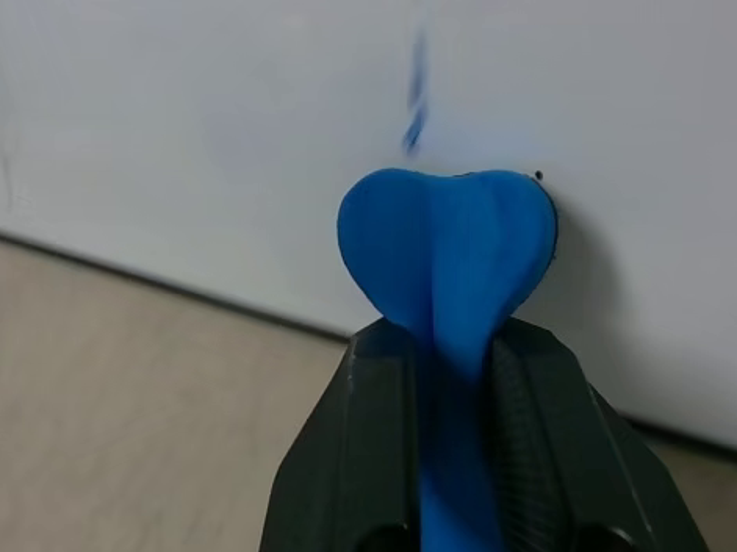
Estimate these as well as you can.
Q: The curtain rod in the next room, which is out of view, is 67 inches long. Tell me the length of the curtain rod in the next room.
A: The curtain rod is 67 inches long.
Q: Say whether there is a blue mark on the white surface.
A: Yes, there is.
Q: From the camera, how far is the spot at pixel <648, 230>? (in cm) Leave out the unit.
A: 9.8
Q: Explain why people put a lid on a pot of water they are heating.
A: A lid traps heat and steam, so the water boils faster.
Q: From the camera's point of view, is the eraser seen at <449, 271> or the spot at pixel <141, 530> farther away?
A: spot at pixel <141, 530>
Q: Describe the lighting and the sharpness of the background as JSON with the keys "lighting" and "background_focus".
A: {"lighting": "dim", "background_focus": "blurry"}
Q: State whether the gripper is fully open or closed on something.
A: Closed on an object
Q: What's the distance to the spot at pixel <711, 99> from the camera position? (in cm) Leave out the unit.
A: 8.3
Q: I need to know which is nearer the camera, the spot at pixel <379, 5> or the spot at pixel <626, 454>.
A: spot at pixel <626, 454>
